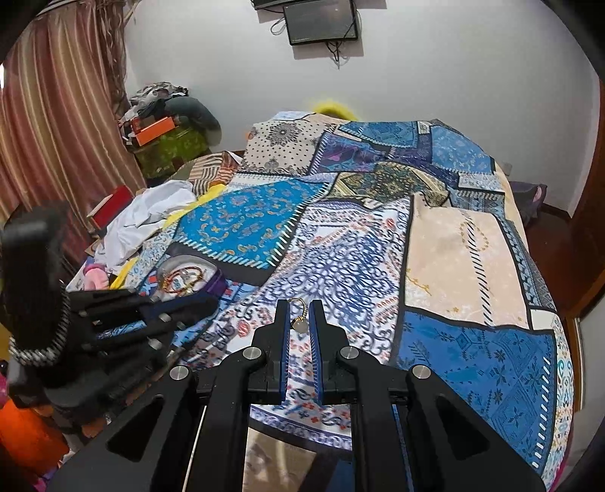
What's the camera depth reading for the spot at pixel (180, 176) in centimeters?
About 107.8 centimetres from the camera.
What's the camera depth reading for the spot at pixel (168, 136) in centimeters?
About 128.7 centimetres from the camera.
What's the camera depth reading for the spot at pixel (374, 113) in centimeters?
About 118.5 centimetres from the camera.
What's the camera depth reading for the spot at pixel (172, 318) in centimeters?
About 14.3 centimetres from the camera.
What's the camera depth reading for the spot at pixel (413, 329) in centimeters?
About 16.9 centimetres from the camera.
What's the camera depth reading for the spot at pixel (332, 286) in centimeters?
About 21.1 centimetres from the camera.
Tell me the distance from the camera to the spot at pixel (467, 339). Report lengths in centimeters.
Maybe 15.6 centimetres.
